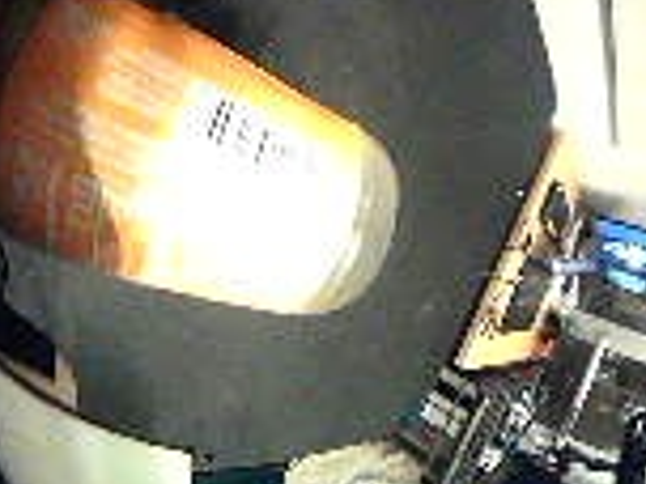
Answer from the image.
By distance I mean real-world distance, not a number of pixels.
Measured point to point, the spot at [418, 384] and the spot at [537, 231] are 58 centimetres apart.
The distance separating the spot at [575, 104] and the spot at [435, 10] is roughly 62 centimetres.
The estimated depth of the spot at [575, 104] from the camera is 66 centimetres.
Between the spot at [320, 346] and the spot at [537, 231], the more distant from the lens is the spot at [537, 231].
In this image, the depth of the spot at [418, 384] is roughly 61 centimetres.
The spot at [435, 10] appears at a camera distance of 36 centimetres.
